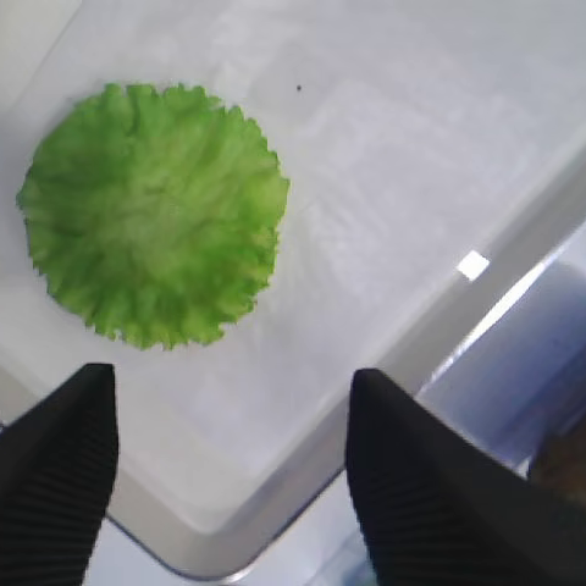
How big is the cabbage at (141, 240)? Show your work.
True size ≈ 11.6 cm
Opposite edges: (105, 333), (202, 89)
Apparent size = sqrt((202 - 105)^2 + (333 - 89)^2) = 263 px
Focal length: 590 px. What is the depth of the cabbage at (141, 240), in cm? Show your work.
Distance = focal length * true size / apparent size = 590 * 11.6 / 263 = 26.0 cm
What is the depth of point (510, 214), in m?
0.264
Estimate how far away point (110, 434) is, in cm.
11.5
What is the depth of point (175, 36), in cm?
27.1
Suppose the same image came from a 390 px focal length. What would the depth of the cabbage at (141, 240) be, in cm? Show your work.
Distance = focal length * true size / apparent size = 390 * 11.6 / 263 = 17.2 cm
